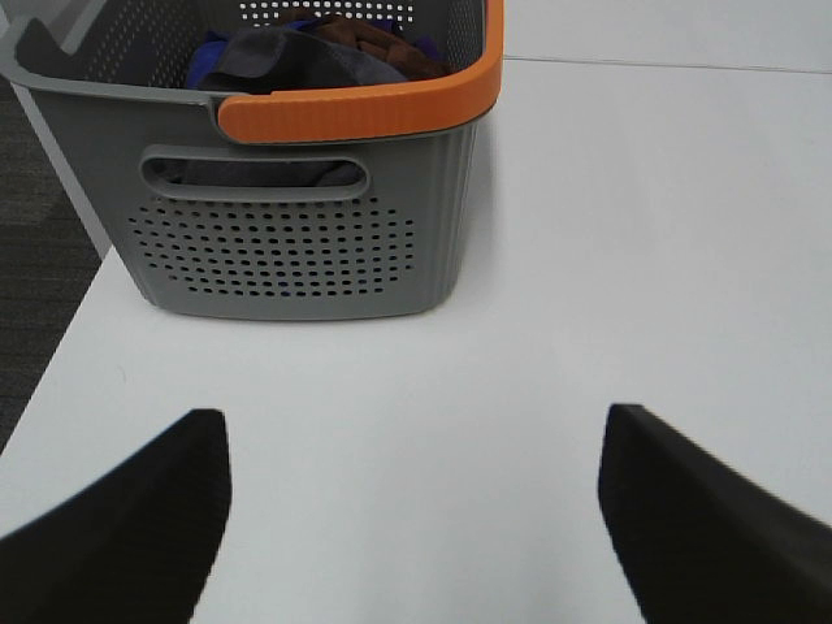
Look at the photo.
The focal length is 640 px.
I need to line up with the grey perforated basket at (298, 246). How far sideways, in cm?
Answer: Left by 6.6 cm.
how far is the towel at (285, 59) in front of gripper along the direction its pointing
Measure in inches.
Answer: Approx. 16.7 in.
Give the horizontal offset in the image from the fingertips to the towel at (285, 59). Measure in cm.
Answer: Left by 9.2 cm.
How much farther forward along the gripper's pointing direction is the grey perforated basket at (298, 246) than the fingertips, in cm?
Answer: Approx. 26.9 cm.
